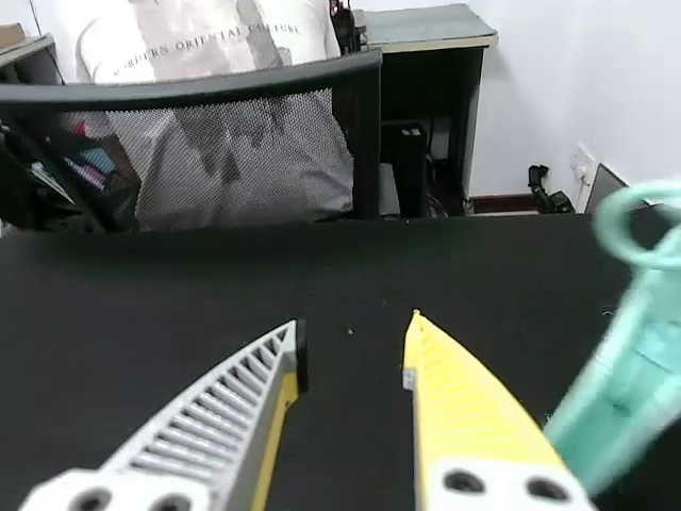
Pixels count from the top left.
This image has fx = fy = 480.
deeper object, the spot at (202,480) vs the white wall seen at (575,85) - The white wall seen at (575,85)
